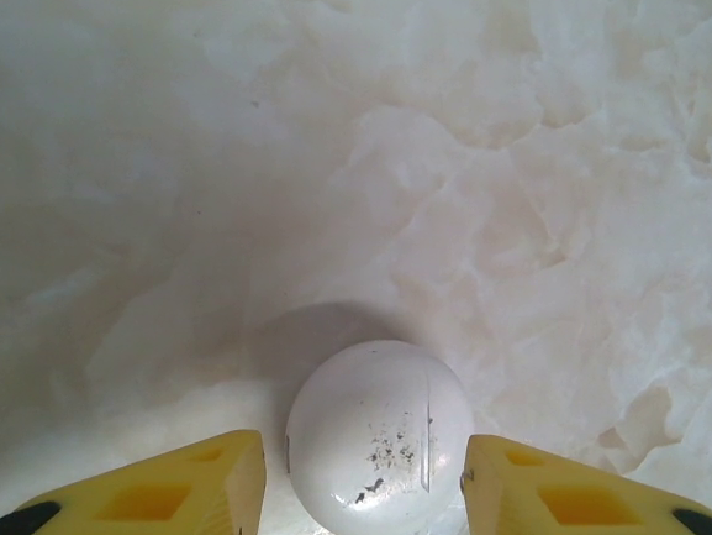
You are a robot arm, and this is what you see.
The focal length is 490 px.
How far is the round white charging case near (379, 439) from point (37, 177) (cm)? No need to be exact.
9 centimeters
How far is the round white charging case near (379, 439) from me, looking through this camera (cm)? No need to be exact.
11 centimeters
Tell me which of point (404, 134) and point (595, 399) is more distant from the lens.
point (595, 399)
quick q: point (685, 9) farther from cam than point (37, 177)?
yes
